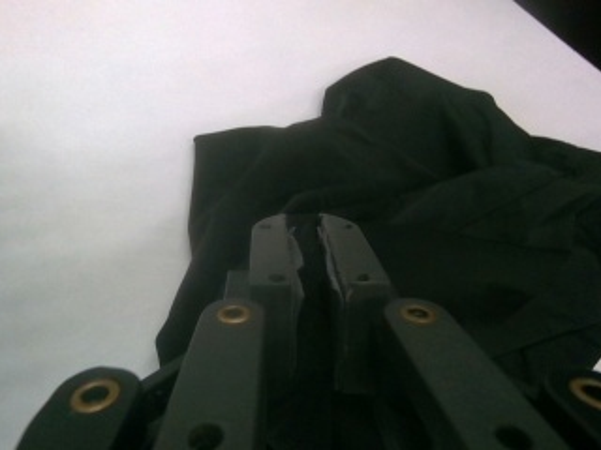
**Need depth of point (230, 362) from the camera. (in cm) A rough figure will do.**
6 cm from the camera.

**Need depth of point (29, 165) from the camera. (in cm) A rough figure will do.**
18 cm from the camera.

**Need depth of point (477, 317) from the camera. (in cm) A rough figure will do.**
21 cm from the camera.

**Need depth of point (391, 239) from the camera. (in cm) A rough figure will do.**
22 cm from the camera.

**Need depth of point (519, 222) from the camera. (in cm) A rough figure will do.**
25 cm from the camera.

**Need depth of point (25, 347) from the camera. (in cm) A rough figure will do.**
14 cm from the camera.

